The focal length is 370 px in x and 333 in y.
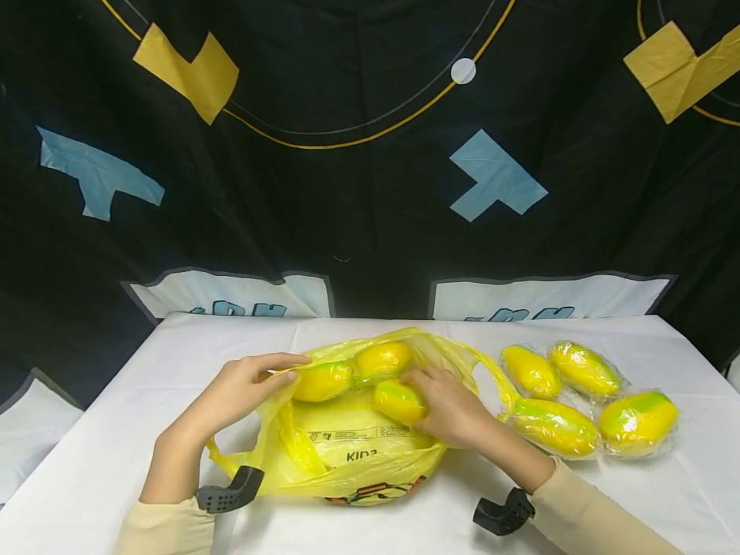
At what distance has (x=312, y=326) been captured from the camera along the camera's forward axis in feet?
2.404

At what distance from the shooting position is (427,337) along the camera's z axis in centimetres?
49.7

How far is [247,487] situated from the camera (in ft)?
1.213

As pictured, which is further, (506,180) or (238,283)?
(238,283)

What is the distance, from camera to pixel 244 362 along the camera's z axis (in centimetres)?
42.3

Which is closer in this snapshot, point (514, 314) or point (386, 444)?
point (386, 444)

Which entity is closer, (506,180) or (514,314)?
(506,180)

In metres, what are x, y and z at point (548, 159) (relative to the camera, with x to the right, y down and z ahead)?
(0.243, -0.180, 0.499)

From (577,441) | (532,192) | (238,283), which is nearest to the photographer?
(577,441)

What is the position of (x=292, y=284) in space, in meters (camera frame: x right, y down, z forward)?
(-0.139, 0.015, 0.683)

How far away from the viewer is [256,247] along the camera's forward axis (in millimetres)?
597

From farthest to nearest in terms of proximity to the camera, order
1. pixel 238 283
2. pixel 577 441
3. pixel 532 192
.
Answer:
pixel 238 283 > pixel 532 192 > pixel 577 441

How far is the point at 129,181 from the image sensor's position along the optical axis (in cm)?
54.9

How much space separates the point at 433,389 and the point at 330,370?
15.3cm

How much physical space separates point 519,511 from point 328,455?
0.242 m

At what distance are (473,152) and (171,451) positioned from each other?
486 millimetres

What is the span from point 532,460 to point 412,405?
0.555 ft

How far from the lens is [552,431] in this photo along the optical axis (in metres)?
0.458

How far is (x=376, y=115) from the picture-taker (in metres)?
0.451

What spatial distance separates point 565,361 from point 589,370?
0.034 meters

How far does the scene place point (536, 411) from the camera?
47.2cm

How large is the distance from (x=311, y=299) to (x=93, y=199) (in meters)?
0.366

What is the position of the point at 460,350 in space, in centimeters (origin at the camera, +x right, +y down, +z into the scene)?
(11.9, 10.7, 48.7)
